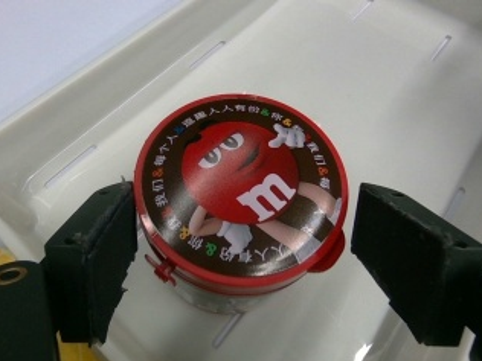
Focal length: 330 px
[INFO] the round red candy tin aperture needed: 5.2 cm
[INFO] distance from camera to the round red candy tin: 8.3 cm
